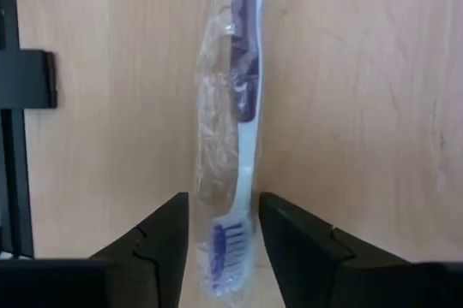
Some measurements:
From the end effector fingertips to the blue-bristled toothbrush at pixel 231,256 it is 2 cm.
